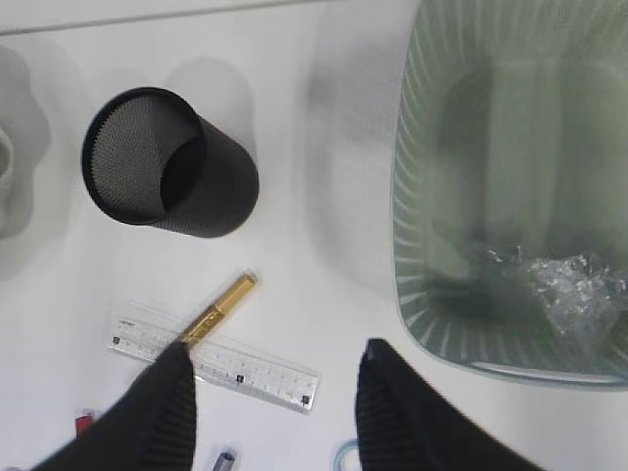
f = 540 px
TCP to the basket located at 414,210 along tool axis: 22.2 centimetres
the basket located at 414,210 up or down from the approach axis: Down
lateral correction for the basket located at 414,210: Right
